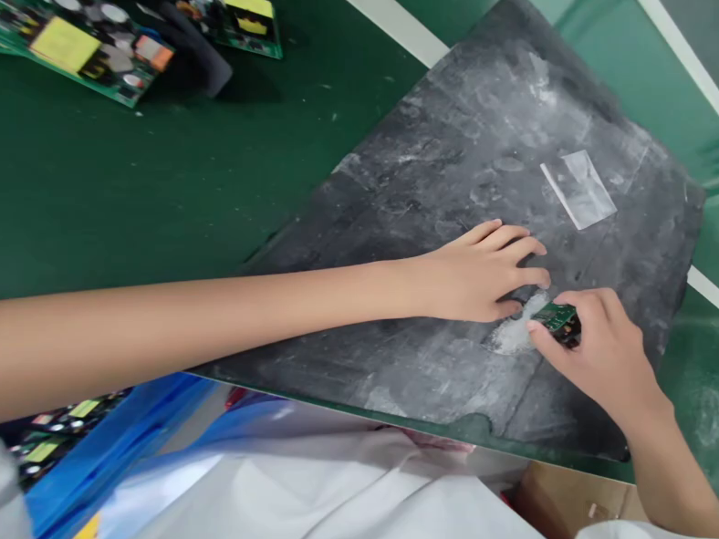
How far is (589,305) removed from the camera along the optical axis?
0.563 feet

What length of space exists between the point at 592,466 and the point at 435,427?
208mm

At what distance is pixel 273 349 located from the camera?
0.219 metres

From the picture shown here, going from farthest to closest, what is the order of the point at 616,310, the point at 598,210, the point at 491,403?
the point at 598,210
the point at 491,403
the point at 616,310

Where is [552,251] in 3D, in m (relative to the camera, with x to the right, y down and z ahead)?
(0.186, -0.027, 0.259)

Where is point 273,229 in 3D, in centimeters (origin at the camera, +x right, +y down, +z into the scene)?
(-5.0, -3.3, 23.3)

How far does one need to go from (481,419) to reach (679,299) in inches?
13.49

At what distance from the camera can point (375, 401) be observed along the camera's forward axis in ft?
0.713

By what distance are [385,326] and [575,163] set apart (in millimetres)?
297

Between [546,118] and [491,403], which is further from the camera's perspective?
[546,118]

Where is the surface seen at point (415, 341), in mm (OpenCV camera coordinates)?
(40, 73, 227)

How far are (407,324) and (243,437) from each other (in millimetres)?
250

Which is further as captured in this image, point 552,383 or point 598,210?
point 598,210

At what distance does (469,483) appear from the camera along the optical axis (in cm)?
26.7

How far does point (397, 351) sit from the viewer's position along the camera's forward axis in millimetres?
225

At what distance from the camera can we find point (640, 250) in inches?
10.88

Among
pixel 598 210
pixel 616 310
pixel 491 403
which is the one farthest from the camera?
pixel 598 210

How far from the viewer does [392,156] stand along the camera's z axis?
0.821 feet

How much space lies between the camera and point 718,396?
0.869 feet

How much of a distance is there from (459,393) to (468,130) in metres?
0.304

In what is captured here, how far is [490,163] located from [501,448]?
0.347 meters

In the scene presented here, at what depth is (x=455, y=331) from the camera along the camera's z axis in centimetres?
23.1
